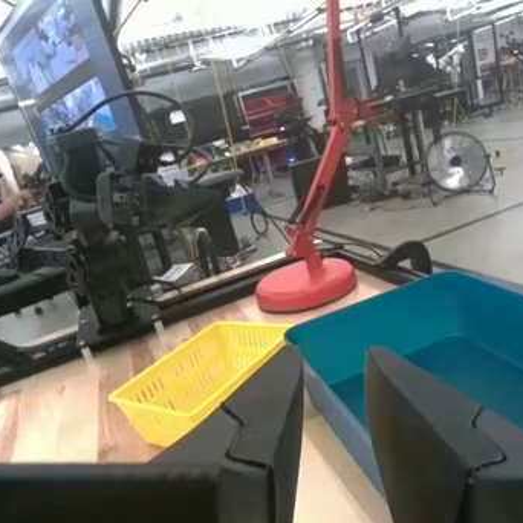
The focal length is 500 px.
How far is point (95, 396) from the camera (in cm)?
58.7
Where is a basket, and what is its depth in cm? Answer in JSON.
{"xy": [175, 392], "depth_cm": 49.6}
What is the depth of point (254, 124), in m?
4.673
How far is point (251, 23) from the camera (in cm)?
448.9
